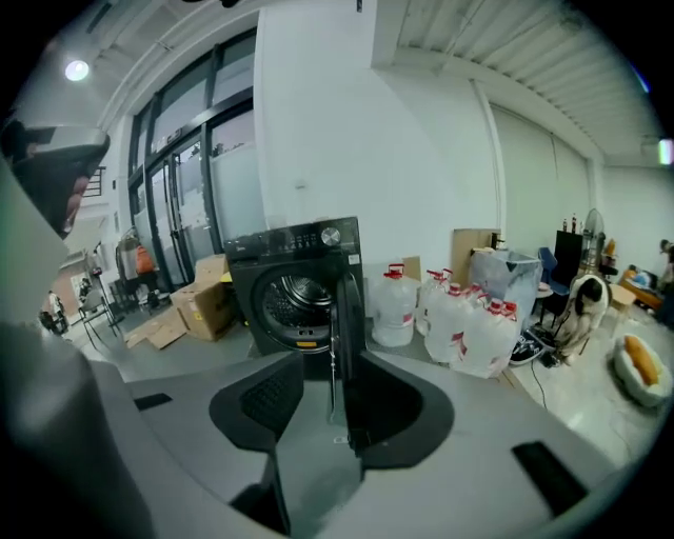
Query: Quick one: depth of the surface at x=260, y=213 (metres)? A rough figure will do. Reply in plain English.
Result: The depth of the surface at x=260, y=213 is 1.6 m.
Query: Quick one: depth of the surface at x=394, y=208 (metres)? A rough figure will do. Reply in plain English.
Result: The depth of the surface at x=394, y=208 is 1.2 m.
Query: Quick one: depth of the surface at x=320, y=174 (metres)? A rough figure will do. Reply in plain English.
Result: The depth of the surface at x=320, y=174 is 1.2 m.
